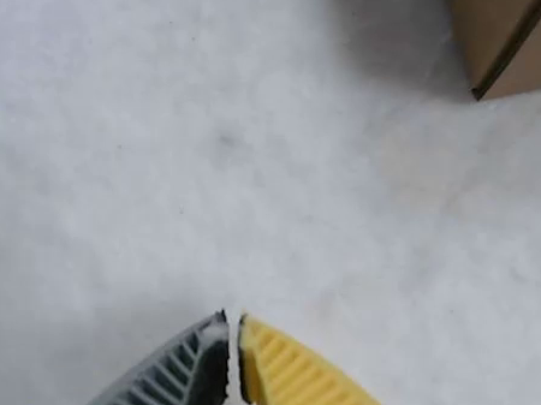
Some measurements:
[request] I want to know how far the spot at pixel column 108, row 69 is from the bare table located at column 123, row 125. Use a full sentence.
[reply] Between the spot at pixel column 108, row 69 and the bare table located at column 123, row 125, the distance is 2.1cm.
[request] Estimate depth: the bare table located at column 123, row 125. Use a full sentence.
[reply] Measured from the camera, the bare table located at column 123, row 125 is 18.0cm away.
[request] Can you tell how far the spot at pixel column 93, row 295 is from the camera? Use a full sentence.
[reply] From the viewpoint of this photo, the spot at pixel column 93, row 295 is 16.8cm away.
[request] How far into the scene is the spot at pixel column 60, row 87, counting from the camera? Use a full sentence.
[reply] In camera coordinates, the spot at pixel column 60, row 87 has a depth of 18.5cm.
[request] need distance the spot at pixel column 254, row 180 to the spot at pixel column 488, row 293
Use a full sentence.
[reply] The segment joining the spot at pixel column 254, row 180 and the spot at pixel column 488, row 293 has a length of 7.8cm.
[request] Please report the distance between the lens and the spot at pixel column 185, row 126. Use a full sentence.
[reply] The camera depth at the spot at pixel column 185, row 126 is 17.9cm.
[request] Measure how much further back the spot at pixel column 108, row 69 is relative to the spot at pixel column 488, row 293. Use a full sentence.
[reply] The depth gap between the spot at pixel column 488, row 293 and the farther spot at pixel column 108, row 69 is 2.7cm.
